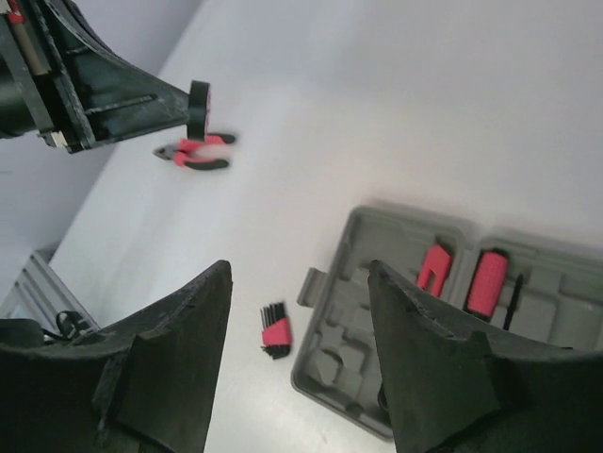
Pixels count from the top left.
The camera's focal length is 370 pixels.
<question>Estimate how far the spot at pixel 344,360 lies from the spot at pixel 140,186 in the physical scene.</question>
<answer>Roughly 0.455 meters</answer>
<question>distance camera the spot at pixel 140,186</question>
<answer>Roughly 0.621 meters</answer>
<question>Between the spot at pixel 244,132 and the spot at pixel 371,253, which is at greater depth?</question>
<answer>The spot at pixel 244,132</answer>
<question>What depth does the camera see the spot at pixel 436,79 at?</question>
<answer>Roughly 0.426 meters</answer>
